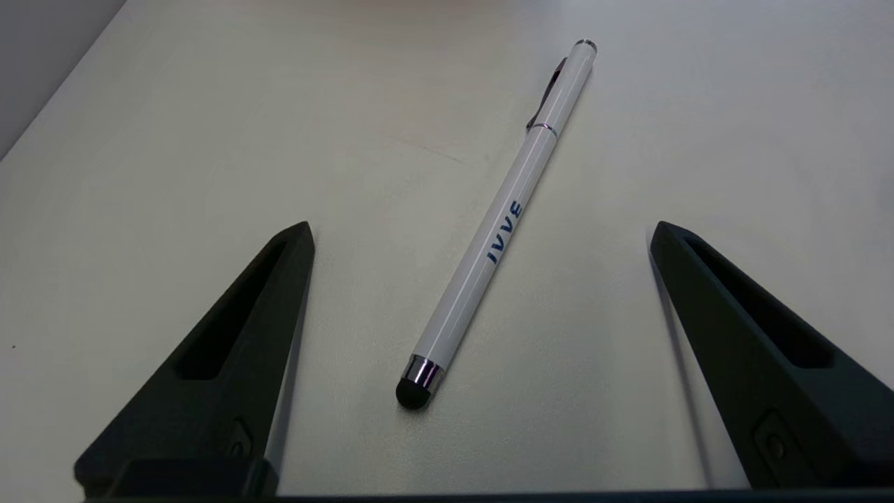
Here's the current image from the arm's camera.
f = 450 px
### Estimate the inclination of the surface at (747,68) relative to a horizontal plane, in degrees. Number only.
0

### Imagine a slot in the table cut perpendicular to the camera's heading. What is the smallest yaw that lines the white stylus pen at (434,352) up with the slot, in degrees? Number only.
65

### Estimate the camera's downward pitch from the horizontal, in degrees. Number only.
61

